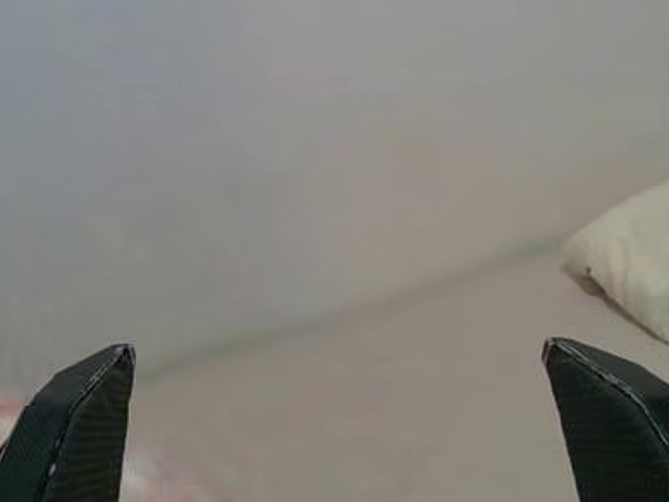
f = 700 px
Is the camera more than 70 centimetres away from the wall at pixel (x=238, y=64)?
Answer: Yes.
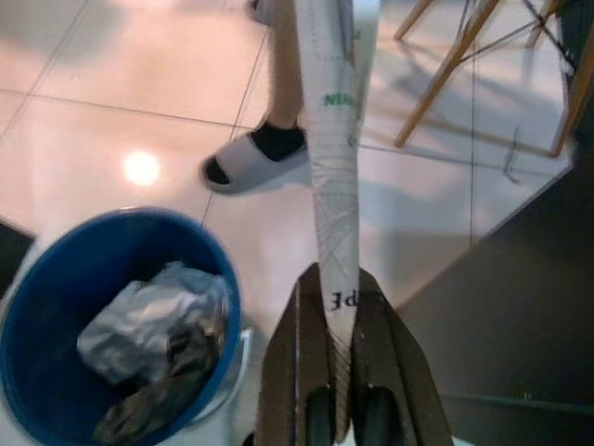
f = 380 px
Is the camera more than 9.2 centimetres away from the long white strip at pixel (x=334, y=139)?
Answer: No.
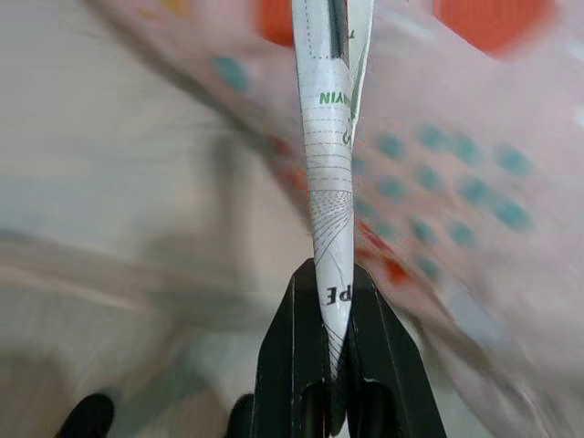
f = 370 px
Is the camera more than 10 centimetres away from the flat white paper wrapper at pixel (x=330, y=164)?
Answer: No.
